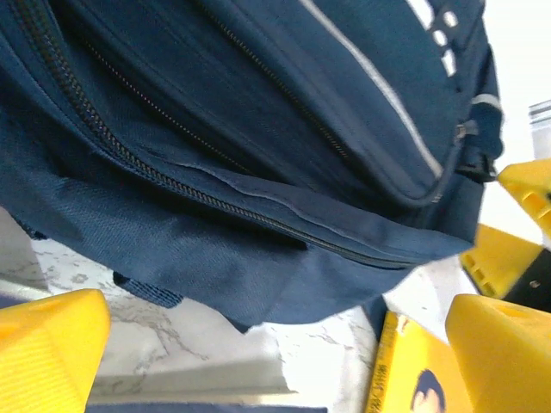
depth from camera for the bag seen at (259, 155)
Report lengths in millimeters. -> 131
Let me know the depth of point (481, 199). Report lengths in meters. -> 0.239
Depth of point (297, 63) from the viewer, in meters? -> 0.141
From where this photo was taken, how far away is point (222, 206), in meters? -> 0.103
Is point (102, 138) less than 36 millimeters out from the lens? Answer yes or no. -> No
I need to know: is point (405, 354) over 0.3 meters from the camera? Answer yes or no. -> No
